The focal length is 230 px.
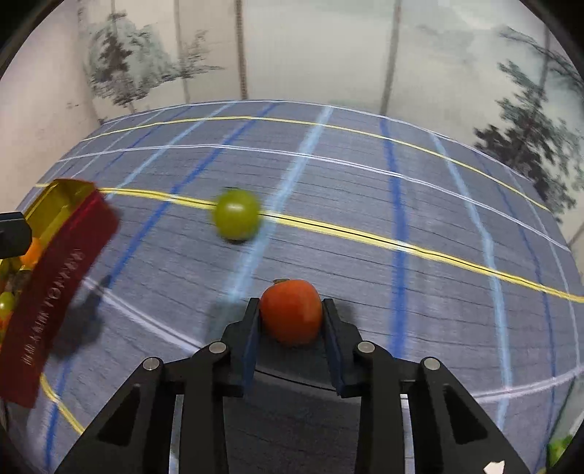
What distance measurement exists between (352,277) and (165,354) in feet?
0.42

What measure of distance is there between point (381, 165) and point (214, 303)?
22.4cm

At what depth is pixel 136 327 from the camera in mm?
116

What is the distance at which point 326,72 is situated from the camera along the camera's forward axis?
552 mm

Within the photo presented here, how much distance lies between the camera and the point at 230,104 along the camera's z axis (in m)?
0.39

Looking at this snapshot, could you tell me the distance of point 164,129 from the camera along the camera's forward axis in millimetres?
327

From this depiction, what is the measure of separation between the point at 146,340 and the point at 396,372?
137mm

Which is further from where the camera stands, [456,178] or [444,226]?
[456,178]

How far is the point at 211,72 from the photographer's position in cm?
68.6

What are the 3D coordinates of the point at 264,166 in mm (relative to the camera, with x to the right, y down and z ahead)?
(-27, -86, 224)

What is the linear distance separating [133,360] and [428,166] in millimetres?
360

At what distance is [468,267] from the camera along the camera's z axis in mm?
145

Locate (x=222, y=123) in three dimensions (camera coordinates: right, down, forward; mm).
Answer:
(-111, -203, 316)

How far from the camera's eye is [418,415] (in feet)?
0.17

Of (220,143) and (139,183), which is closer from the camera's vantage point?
(139,183)

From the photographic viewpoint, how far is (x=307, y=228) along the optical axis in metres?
0.17

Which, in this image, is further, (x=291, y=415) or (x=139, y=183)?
(x=139, y=183)
